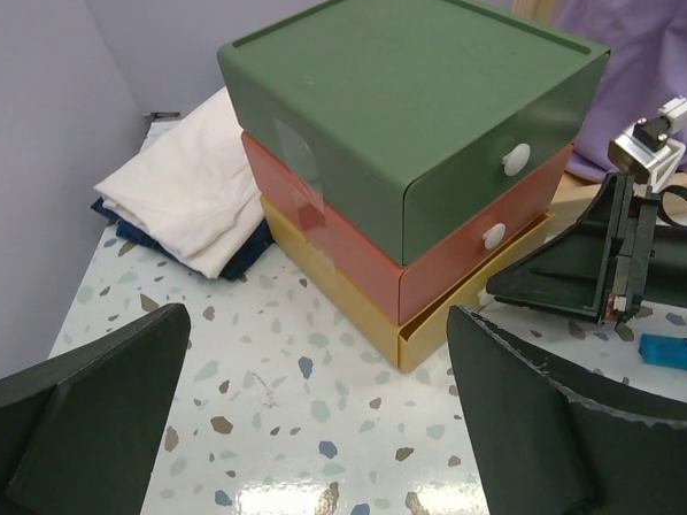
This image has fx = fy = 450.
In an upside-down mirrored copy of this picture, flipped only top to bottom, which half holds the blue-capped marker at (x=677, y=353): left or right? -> Right.
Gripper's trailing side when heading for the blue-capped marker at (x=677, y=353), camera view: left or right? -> Left.
